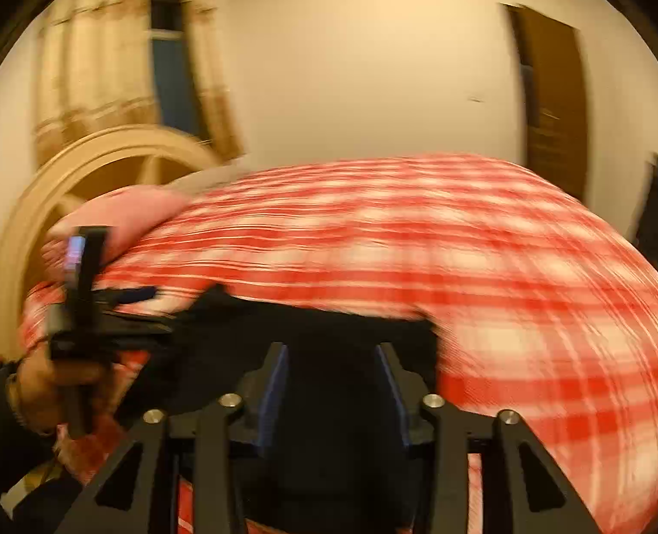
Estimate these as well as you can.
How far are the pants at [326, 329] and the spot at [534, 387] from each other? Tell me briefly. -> Close to 21.1 cm.
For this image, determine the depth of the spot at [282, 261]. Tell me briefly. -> About 45.0 cm from the camera.
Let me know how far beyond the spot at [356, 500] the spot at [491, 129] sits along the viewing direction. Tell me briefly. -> 160.2 cm more distance.
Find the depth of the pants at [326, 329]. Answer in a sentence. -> The depth is 25.8 cm.
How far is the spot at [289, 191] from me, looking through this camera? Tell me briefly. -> Estimated at 89.0 cm.
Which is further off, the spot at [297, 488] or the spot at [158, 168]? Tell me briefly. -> The spot at [158, 168].
